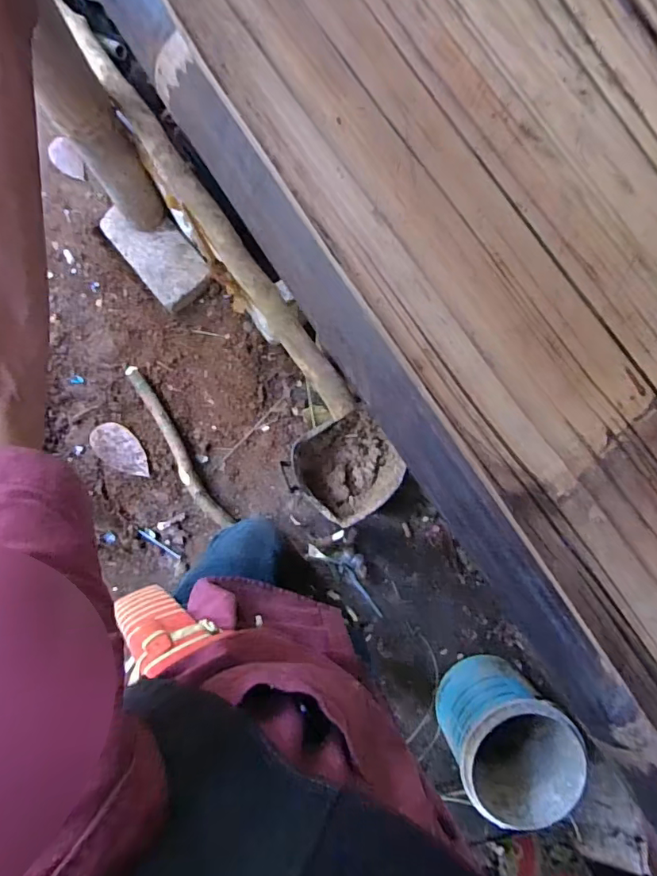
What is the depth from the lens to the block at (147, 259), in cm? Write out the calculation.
Edges: (113, 206), (192, 301)
Actual size across the view ≈ 22.6 cm
Size in the image = √((192 − 113)² + (301 − 206)²) = 124 px
Focal length ≈ 520 px
Depth = focal length × actual size ÷ size in the image = 520 × 22.6 ÷ 124 = 94.8 cm
